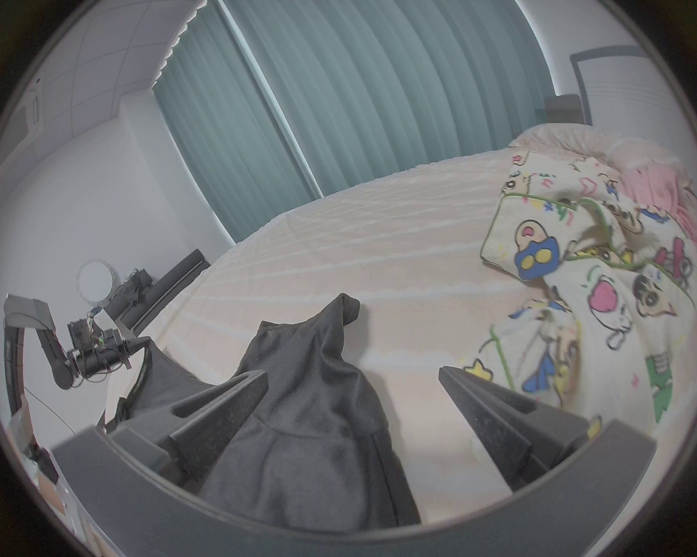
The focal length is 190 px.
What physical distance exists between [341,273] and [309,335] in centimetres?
14.7

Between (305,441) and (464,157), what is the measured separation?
3.347 ft

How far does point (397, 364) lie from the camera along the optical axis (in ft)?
0.45

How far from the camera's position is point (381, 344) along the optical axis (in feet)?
0.52

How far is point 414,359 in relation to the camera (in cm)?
13.5

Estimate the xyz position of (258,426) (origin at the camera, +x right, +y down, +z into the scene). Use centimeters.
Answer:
(-7.7, 12.9, 12.6)

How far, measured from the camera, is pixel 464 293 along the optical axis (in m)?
0.16

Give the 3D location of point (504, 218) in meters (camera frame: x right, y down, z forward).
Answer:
(0.136, -0.051, 0.130)

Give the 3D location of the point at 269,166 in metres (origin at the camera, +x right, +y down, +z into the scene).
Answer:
(-0.686, -0.982, 1.440)

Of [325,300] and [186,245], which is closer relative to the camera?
[325,300]

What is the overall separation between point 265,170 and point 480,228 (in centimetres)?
180.4

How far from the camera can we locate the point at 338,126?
1.08m

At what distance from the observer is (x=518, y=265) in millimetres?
125

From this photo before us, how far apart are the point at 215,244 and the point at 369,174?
2060 mm

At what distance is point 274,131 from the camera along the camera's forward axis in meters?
1.21

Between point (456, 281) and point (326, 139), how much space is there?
1434mm

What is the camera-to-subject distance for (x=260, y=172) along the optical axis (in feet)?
4.92

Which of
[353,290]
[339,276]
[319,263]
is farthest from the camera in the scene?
[319,263]

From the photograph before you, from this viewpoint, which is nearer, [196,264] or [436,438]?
[436,438]

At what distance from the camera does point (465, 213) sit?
0.28 m

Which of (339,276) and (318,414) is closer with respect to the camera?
(318,414)

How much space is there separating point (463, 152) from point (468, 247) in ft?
3.86

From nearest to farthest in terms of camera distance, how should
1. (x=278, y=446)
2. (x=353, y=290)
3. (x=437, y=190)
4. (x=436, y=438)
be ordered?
(x=436, y=438), (x=278, y=446), (x=353, y=290), (x=437, y=190)
